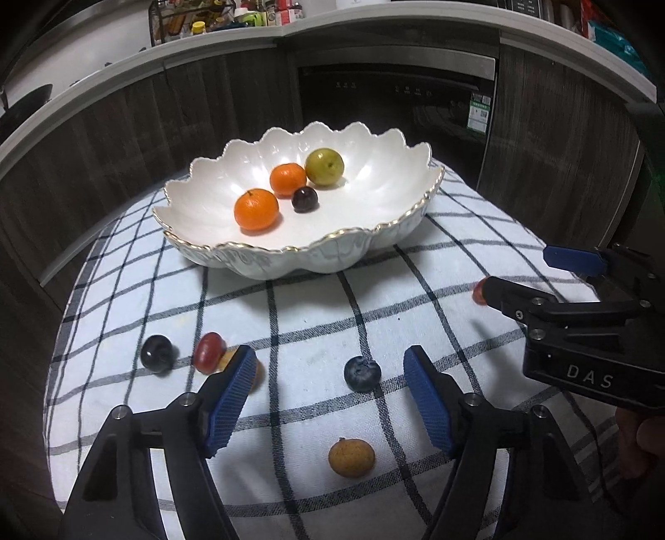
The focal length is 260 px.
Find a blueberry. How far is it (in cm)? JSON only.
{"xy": [363, 374], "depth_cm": 13.5}
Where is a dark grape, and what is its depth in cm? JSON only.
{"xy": [304, 199], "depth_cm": 25.3}
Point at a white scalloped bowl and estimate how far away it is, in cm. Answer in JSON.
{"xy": [332, 258], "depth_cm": 15.4}
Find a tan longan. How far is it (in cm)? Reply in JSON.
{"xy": [351, 457], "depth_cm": 9.9}
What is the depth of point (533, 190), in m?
0.372
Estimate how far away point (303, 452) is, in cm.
11.6
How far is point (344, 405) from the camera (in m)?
0.135
